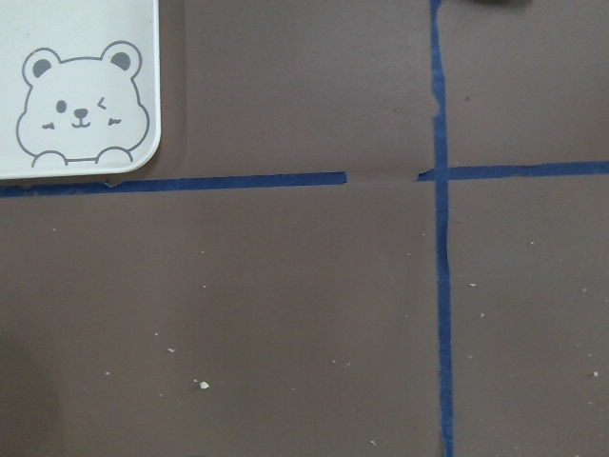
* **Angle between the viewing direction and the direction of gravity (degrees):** 6
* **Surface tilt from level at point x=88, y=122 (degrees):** 1
